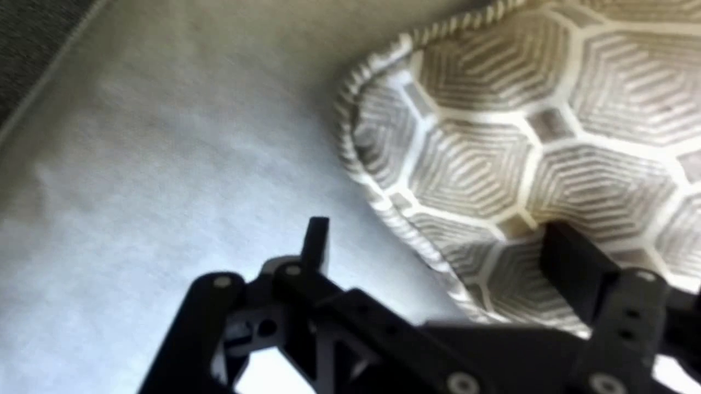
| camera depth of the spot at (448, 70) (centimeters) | 14.8 |
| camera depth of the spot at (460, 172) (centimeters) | 14.7 |
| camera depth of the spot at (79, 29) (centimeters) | 15.1 |
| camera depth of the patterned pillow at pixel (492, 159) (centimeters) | 14.6 |
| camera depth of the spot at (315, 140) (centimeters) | 18.8 |
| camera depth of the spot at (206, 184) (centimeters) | 17.3 |
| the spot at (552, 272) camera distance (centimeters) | 15.1 |
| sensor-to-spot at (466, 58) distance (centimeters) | 14.7 |
